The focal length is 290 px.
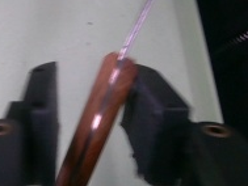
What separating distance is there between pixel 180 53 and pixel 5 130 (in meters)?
0.147

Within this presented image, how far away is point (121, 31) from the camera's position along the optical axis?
199mm

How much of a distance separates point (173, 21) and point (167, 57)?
0.093 ft

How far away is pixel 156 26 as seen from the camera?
0.670 feet

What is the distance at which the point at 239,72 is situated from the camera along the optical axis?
196 millimetres

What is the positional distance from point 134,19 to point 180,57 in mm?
41

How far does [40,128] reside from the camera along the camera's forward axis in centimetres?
7.8

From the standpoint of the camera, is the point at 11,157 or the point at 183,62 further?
the point at 183,62

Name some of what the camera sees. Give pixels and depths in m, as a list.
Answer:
- red-brown wooden handle (83, 154): 0.085 m

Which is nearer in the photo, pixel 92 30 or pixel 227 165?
pixel 227 165

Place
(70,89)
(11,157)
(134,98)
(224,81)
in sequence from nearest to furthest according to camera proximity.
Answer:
(11,157) < (134,98) < (70,89) < (224,81)

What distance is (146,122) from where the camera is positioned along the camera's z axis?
0.290ft

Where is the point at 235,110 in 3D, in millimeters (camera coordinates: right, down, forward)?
(69, 12, 194)

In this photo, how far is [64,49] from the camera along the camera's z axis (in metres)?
0.189

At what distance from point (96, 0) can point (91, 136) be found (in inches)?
5.70

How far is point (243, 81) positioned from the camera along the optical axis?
0.195 m

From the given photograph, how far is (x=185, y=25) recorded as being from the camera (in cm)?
20.5

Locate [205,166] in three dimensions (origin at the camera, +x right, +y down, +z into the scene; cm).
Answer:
(1.9, 1.8, 7.2)
